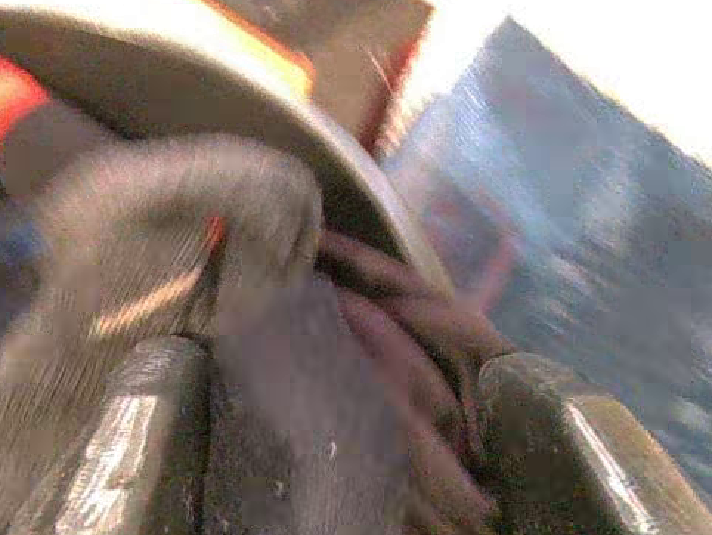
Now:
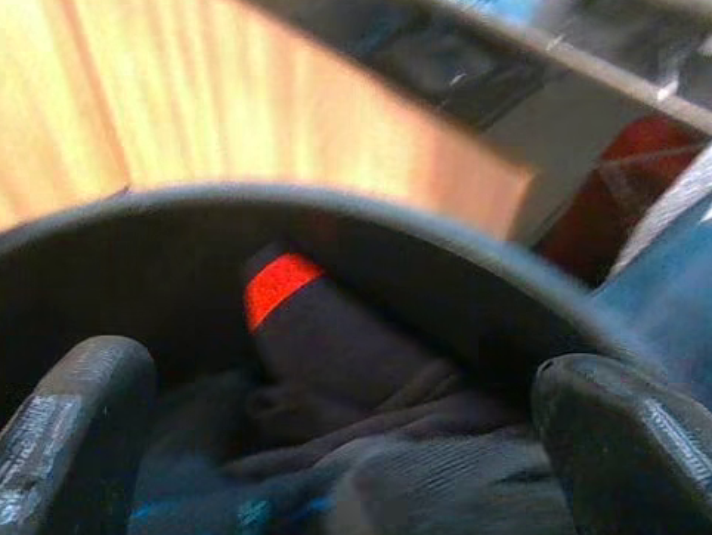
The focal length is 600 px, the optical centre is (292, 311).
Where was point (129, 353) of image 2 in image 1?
on the gripper
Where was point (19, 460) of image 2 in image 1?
on the gripper
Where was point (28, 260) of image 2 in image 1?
out of view
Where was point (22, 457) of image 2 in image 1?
on the gripper
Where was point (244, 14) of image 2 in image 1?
out of view
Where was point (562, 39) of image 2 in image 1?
out of view
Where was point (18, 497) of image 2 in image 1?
on the gripper
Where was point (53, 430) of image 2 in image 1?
on the gripper
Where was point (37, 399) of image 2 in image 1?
on the gripper
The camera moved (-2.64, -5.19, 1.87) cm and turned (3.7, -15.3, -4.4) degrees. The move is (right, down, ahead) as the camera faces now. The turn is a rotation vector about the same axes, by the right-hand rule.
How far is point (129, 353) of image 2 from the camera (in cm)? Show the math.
In image 1: it moves with the camera, so can't triangulate
Depth ~ 9.3 cm
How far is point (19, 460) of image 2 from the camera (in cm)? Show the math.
In image 1: it moves with the camera, so can't triangulate
Depth ~ 6.5 cm
